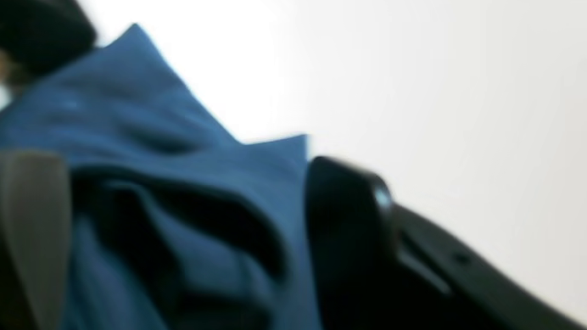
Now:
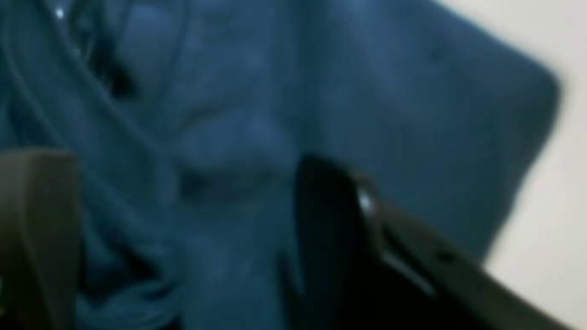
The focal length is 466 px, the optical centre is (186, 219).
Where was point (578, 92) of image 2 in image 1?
hidden
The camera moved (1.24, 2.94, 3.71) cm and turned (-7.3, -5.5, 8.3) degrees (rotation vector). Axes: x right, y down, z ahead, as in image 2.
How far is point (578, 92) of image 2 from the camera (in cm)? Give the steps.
Same point in image 1: hidden, so can't triangulate
Depth by eye ~ 19.9 cm
